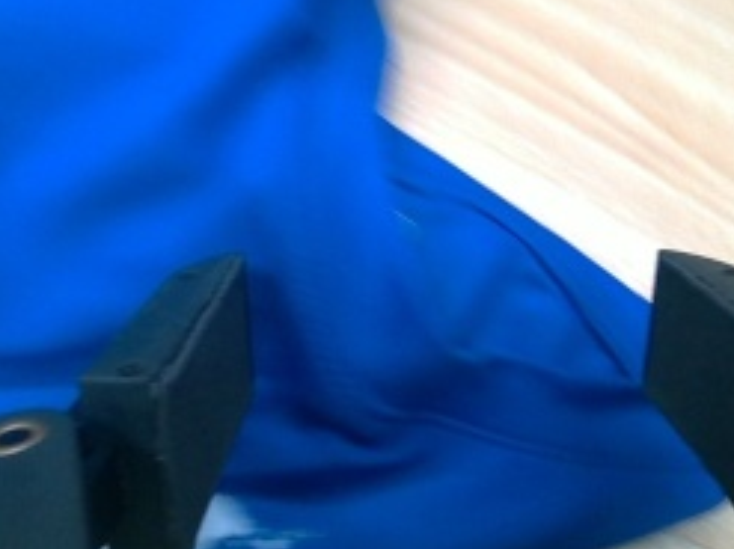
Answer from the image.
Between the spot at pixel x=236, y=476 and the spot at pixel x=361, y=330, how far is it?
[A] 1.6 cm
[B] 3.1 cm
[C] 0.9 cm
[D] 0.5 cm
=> B
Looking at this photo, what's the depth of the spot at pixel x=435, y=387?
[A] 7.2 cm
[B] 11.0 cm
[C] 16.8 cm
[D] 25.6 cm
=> B
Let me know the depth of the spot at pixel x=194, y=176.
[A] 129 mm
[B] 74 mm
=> A
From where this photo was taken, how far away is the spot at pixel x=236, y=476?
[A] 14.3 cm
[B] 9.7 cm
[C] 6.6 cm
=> B
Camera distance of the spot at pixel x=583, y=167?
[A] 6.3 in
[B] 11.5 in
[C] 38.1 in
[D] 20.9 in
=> A
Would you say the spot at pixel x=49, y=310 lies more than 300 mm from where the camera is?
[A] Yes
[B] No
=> B
